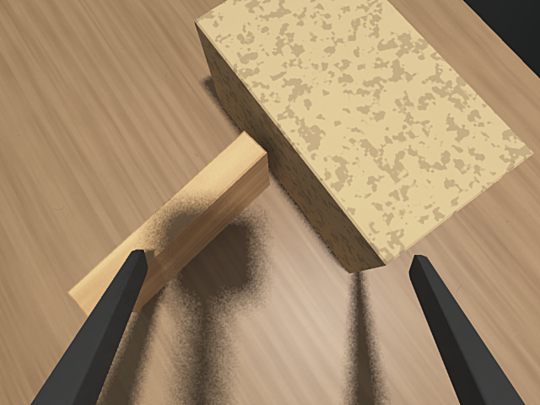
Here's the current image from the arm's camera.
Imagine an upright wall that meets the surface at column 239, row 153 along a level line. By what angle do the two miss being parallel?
About 90°.

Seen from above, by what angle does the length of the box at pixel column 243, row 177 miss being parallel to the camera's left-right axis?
About 45°.

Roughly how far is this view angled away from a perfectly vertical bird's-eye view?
About 14°.

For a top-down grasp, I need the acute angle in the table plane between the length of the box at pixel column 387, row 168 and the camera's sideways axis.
About 54°.

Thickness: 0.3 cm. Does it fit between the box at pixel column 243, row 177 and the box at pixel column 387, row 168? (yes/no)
Yes.

